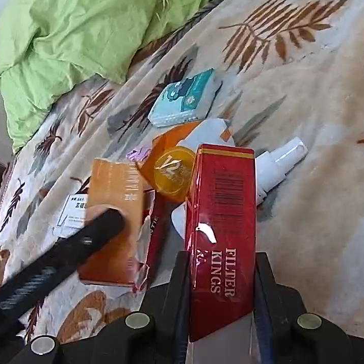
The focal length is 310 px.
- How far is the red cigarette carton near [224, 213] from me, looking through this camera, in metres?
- The red cigarette carton near [224, 213] sits about 0.114 metres away.
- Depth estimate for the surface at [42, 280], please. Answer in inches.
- Looks like 5.6 inches.
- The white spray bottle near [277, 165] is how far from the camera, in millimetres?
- Somewhere near 189 millimetres.
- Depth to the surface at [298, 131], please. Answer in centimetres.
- Roughly 20.9 centimetres.
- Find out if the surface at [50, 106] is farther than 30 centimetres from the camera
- yep
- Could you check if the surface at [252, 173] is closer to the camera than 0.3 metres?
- yep
